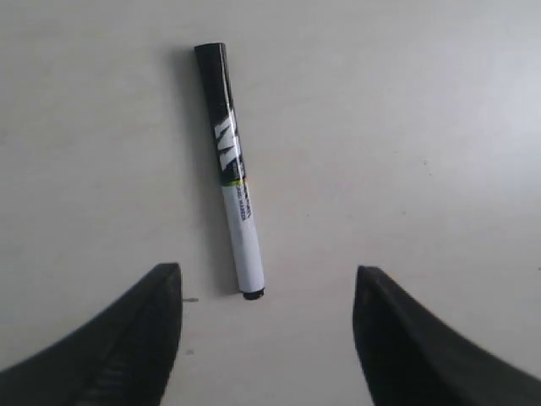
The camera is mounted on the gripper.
What's the distance to the marker at pixel 229,174 from the camera position? Seen from the camera, the marker at pixel 229,174 lies at a depth of 22.9 cm.
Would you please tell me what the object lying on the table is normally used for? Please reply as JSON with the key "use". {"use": "writing or drawing"}
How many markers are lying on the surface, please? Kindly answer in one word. One
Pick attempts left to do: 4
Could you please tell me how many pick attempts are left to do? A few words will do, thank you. 4 pick attempts left
Depth reading at point 199,41? Point 199,41 lies at roughly 22.2 cm from the camera.
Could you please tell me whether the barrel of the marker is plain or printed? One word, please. Printed
